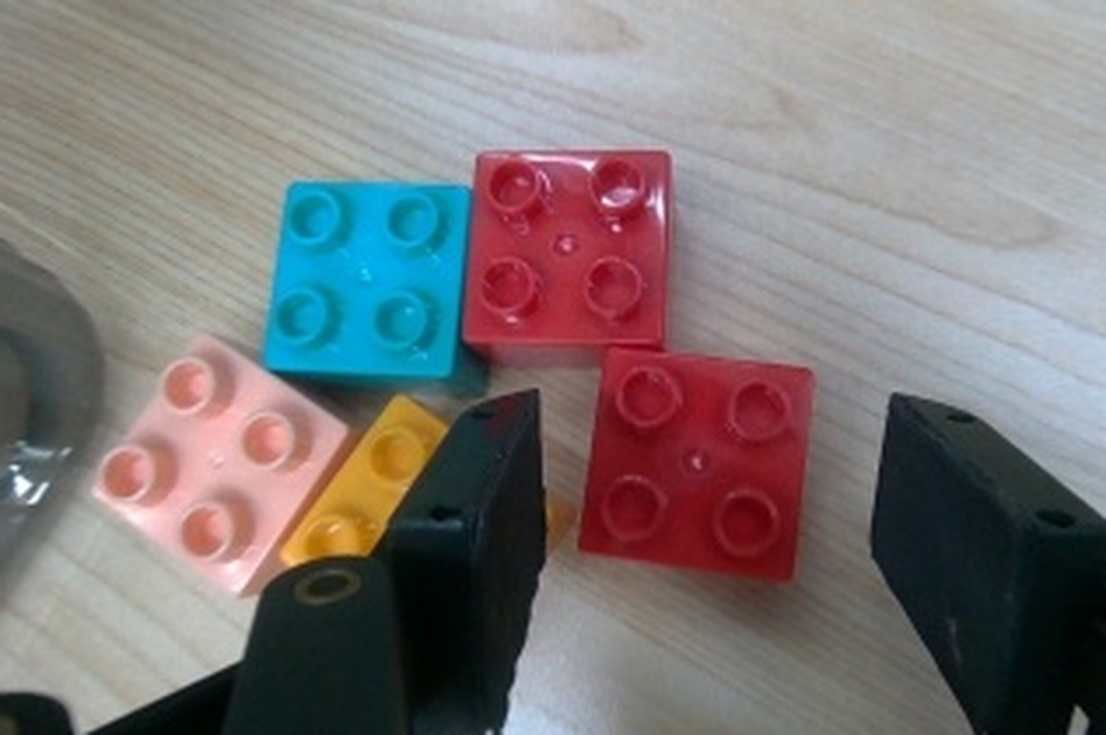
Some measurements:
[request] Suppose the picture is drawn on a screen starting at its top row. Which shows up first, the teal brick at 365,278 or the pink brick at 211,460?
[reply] The teal brick.
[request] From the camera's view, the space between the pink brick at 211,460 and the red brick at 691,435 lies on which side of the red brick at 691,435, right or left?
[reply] Left.
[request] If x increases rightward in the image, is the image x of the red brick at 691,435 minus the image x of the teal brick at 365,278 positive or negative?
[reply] Positive.
